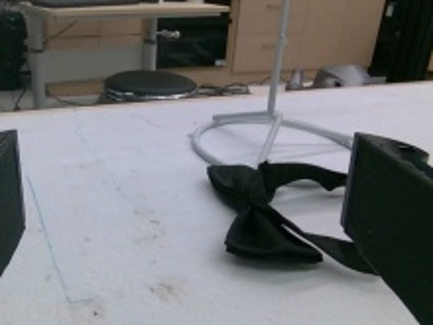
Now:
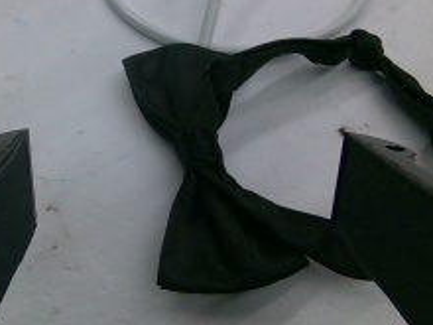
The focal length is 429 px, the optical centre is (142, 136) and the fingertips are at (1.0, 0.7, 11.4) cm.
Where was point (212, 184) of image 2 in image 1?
[260, 209]
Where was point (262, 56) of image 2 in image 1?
[293, 172]
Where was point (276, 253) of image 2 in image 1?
[302, 245]
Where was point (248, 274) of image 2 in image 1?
[283, 248]
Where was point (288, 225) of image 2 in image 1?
[311, 236]
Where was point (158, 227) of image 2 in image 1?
[222, 239]
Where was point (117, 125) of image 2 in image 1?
[199, 197]
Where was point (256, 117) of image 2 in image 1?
[290, 206]
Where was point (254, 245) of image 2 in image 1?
[288, 241]
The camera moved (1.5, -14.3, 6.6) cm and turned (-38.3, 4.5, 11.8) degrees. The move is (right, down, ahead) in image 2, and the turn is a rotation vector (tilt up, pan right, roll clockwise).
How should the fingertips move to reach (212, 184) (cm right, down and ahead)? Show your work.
Same point in image 1: (260, 209)
Lens distortion: small
Corrected for the turn = (260, 209) rotated by (38.3, -4.5, -11.8) degrees = (218, -122)
Disparity in y = -122 - 184 = -306 px
Pixels from centre = -122 - 136 = -258 px
Depth = (focal length × move down - pixels from centre × move ahead) / disparity = (429 × (-14.3) - (-258) × 6.6) / (-306) = (-6134.7 - (-1702.8)) / (-306) = -4431.9 / (-306) = 14.5 cm
Right of the camera = (x - centre x) × depth / focal length = (212 - 142) × 14.5 / 429 = 2.4 cm
Down from the camera = (y - centre y) × depth / focal length = (184 - 136) × 14.5 / 429 = 1.6 cm
From the fingertips = (right, down, depth) - fingertips = (2.4, 1.6, 14.5) - (1.0, 0.7, 11.4) = (1.4, 0.9, 3.1) cm
Between the fingers? no
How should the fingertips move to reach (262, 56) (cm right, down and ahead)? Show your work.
Same point in image 1: (293, 172)
Lens distortion: small
Corrected for the turn = (293, 172) rotated by (38.3, -4.5, -11.8) degrees = (254, -181)
Disparity in y = -181 - 56 = -237 px
Pixels from centre = -181 - 136 = -317 px
Depth = (focal length × move down - pixels from centre × move ahead) / disparity = (429 × (-14.3) - (-317) × 6.6) / (-237) = (-6134.7 - (-2092.2)) / (-237) = -4042.5 / (-237) = 17.1 cm
Right of the camera = (x - centre x) × depth / focal length = (262 - 142) × 17.1 / 429 = 4.8 cm
Down from the camera = (y - centre y) × depth / focal length = (56 - 136) × 17.1 / 429 = -3.2 cm
From the fingertips = (right, down, depth) - fingertips = (4.8, -3.2, 17.1) - (1.0, 0.7, 11.4) = (3.8, -3.9, 5.7) cm
Between the fingers? no
